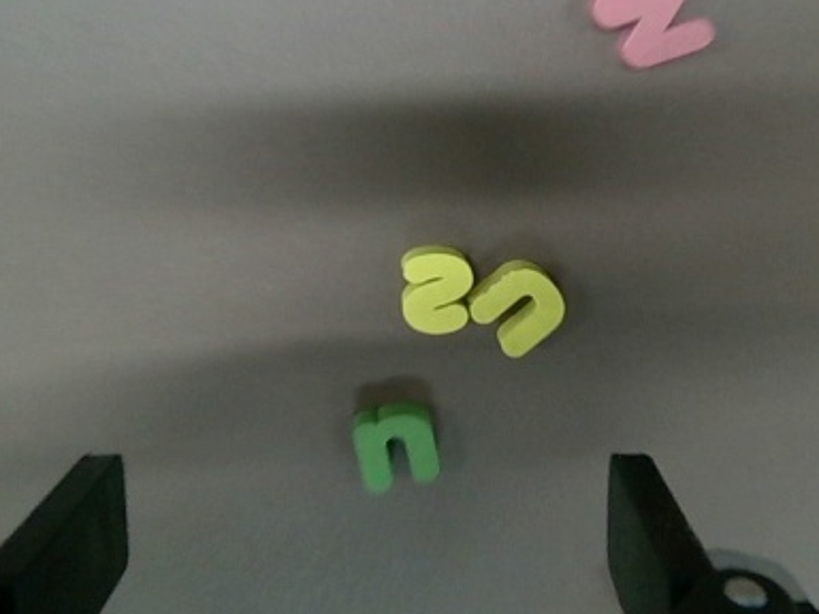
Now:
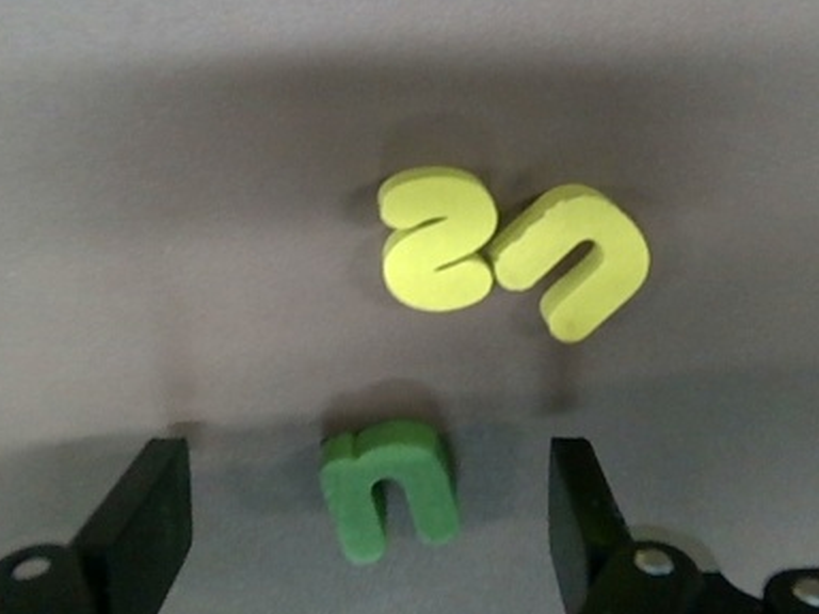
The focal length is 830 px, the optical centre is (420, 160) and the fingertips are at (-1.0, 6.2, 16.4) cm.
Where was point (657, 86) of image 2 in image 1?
[576, 199]
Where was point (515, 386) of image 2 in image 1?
[478, 381]
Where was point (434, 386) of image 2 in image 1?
[428, 378]
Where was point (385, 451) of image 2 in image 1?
[395, 419]
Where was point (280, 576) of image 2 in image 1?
[321, 501]
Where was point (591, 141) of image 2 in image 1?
[533, 233]
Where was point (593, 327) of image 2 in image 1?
[528, 348]
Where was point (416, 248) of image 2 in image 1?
[423, 295]
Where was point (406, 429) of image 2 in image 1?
[409, 406]
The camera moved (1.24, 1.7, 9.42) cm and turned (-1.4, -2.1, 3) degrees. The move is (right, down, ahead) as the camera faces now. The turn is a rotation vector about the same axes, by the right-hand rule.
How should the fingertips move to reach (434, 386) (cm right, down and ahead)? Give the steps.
In image 1: (428, 378)
Lens distortion: small
Without the rotation = (428, 378) rotated by (1.4, 2.1, -3) degrees = (469, 355)
Disparity in x = 469 - 434 = 35 px
Pixels from centre = 469 - 420 = 49 px
Depth = (focal length * move right - pixels from centre * move ahead) / disparity = (830 * 1.24 - 49 * 9.42) / 35 = (1029.2 - 461.58) / 35 = 567.62 / 35 = 16.2 cm
Right of the camera = (x - centre x) * depth / focal length = (434 - 420) * 16.2 / 830 = 0.3 cm
Down from the camera = (y - centre y) * depth / focal length = (386 - 160) * 16.2 / 830 = 4.4 cm
Offset = (right, down, depth) - fingertips = (0.3, 4.4, 16.2) - (-1.0, 6.2, 16.4) = (1.3, -1.8, -0.2) cm
If I closed now, would that point be between the fingertips? maybe
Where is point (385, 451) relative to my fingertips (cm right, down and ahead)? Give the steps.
In image 1: (395, 419)
Lens distortion: small
Without the rotation = (395, 419) rotated by (1.4, 2.1, -3) degrees = (438, 397)
Disparity in y = 397 - 451 = -54 px
Pixels from centre = 397 - 160 = 237 px
Depth = (focal length * move down - pixels from centre * move ahead) / disparity = (830 * 1.7 - 237 * 9.42) / (-54) = (1411 - 2232.54) / (-54) = -821.54 / (-54) = 15.2 cm
Right of the camera = (x - centre x) * depth / focal length = (385 - 420) * 15.2 / 830 = -0.6 cm
Down from the camera = (y - centre y) * depth / focal length = (451 - 160) * 15.2 / 830 = 5.3 cm
Offset = (right, down, depth) - fingertips = (-0.6, 5.3, 15.2) - (-1.0, 6.2, 16.4) = (0.4, -0.9, -1.2) cm
If I closed now, would that point be between the fingertips? yes
